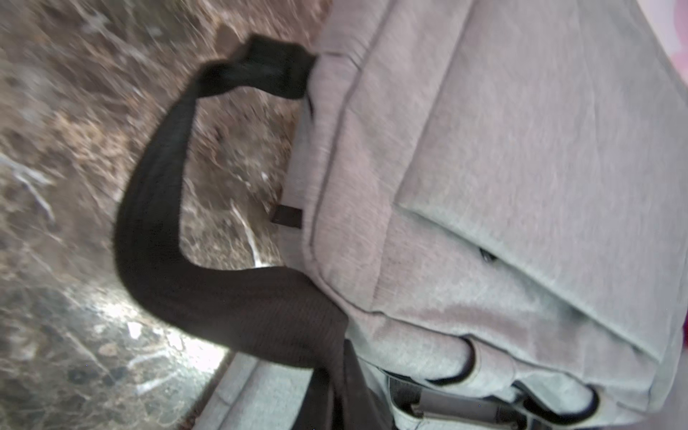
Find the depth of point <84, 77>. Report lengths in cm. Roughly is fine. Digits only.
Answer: 12
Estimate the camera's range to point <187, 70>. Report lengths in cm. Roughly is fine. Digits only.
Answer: 14
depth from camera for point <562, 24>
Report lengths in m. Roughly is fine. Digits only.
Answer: 0.12
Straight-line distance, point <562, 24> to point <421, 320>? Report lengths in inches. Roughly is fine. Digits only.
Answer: 6
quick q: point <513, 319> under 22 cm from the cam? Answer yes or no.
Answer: Yes.
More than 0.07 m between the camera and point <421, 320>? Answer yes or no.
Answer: Yes.
